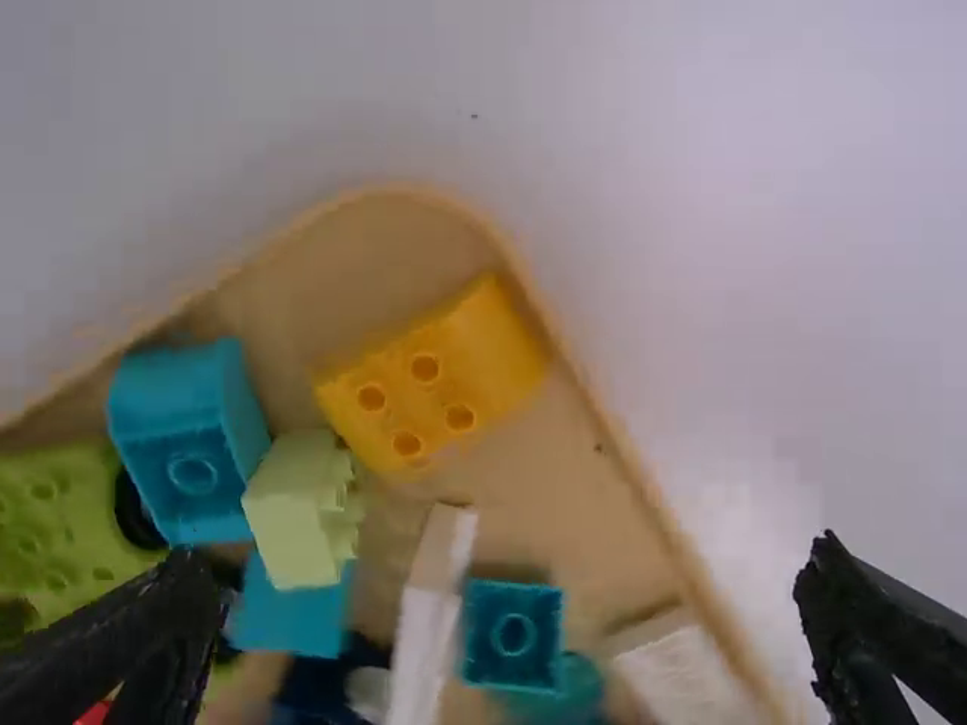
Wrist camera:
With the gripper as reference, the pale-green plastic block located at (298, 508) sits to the left.
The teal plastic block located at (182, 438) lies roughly 10.8 cm from the fingertips.
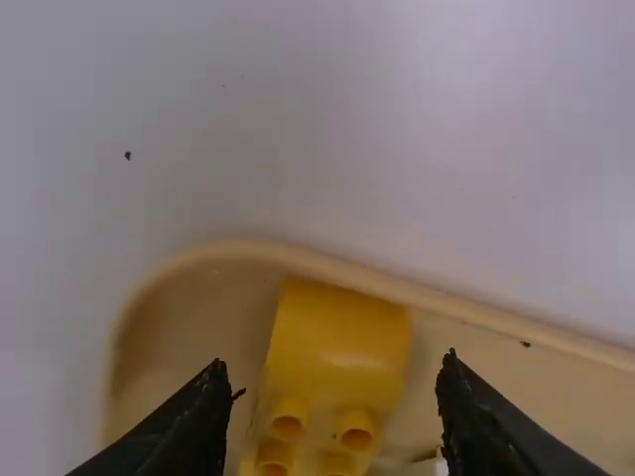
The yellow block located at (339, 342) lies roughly 1.8 cm from the fingertips.
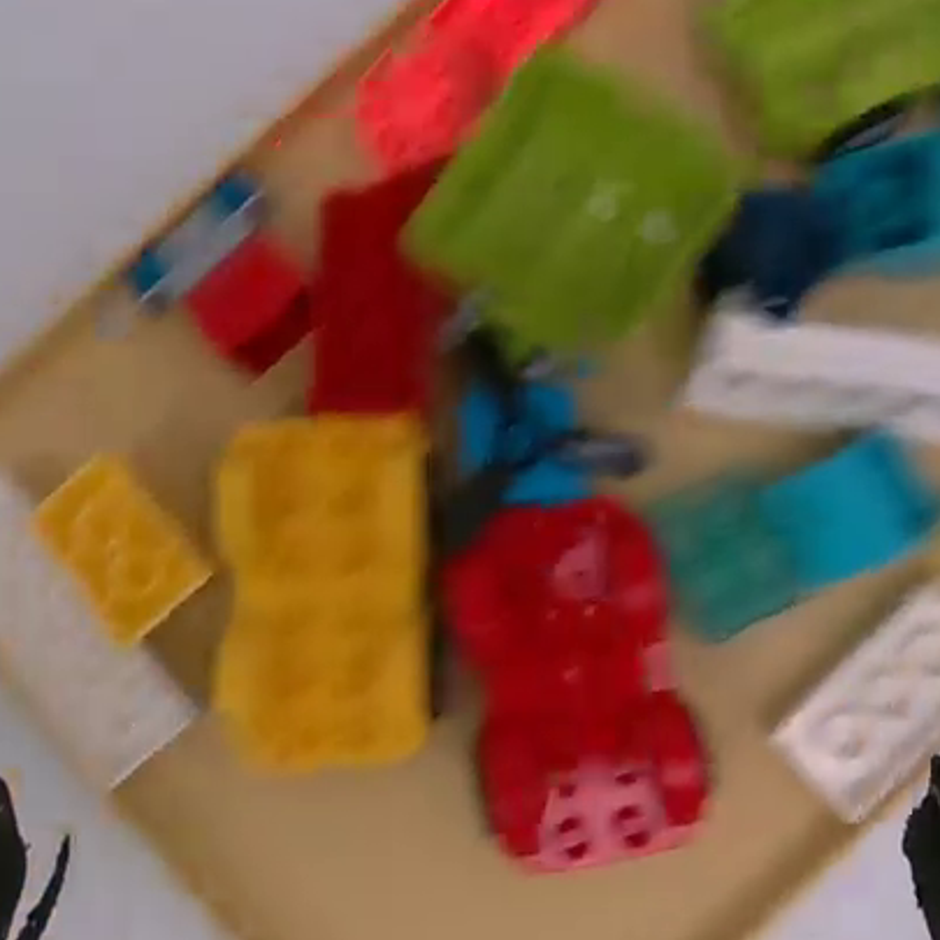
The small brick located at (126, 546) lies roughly 19.3 cm from the fingertips.
